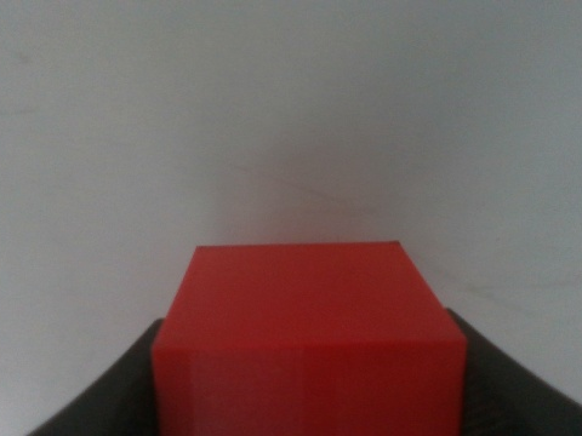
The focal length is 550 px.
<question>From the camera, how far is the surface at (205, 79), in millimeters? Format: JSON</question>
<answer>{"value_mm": 141}</answer>
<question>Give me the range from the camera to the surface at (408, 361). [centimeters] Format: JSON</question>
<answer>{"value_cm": 9.3}</answer>
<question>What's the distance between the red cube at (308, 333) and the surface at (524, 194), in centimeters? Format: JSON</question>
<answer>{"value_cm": 9.3}</answer>
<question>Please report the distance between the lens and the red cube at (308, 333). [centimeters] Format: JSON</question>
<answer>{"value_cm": 9.4}</answer>
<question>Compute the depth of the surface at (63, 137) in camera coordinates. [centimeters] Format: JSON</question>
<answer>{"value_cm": 14.3}</answer>
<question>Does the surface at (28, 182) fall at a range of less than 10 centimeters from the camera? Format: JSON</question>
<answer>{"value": false}</answer>
